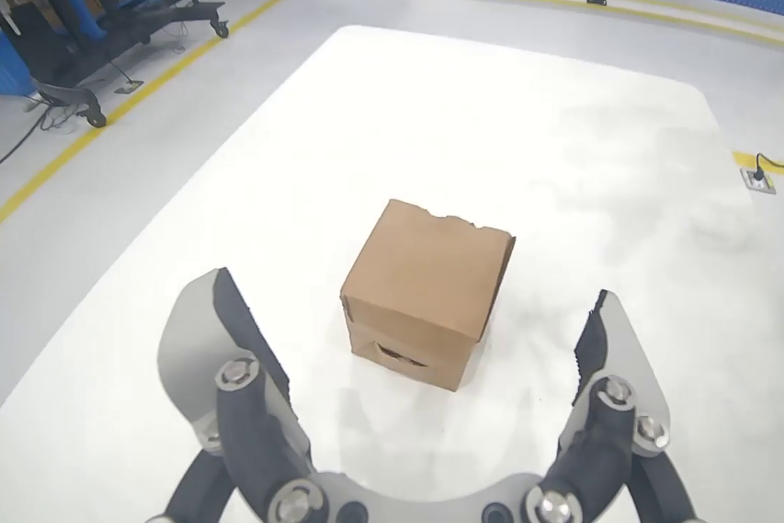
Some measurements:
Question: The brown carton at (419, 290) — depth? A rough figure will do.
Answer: Roughly 18 centimetres

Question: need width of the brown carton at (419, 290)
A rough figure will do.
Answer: Roughly 8 centimetres

